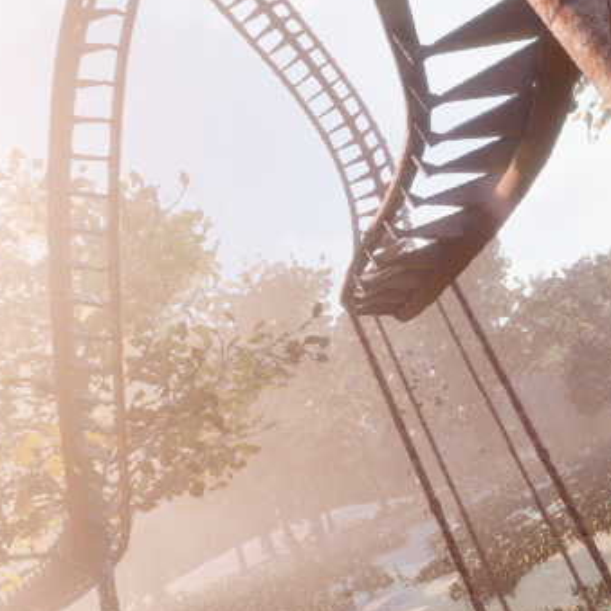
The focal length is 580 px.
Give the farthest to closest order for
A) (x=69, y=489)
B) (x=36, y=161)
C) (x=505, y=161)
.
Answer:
(x=36, y=161)
(x=69, y=489)
(x=505, y=161)

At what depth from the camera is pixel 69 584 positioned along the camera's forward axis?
25859 millimetres

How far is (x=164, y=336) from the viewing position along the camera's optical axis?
2443 centimetres

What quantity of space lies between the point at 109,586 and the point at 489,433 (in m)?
60.5

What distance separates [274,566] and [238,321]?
31696mm

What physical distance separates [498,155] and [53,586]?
83.1ft

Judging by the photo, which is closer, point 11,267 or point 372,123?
point 11,267

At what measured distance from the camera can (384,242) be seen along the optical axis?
21.6 meters

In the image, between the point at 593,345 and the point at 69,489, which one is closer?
the point at 69,489

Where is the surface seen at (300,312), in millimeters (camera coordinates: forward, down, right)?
(78155, 342, -511)

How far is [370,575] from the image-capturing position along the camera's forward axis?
139 ft

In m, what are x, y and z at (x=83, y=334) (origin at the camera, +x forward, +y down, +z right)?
(15.28, 0.56, -5.50)

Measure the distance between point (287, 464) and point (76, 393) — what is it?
55.0 m

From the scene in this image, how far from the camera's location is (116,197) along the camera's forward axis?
1414cm

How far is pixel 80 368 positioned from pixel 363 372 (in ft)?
204

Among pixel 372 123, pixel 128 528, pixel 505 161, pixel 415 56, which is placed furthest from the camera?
pixel 372 123

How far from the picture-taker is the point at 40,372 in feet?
68.4

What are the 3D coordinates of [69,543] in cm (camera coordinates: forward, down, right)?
(2315, 813, -829)

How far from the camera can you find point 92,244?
21254mm

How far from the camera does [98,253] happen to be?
71.6 ft

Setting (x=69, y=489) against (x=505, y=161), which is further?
(x=69, y=489)

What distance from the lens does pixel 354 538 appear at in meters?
84.1

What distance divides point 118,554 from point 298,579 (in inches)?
1381
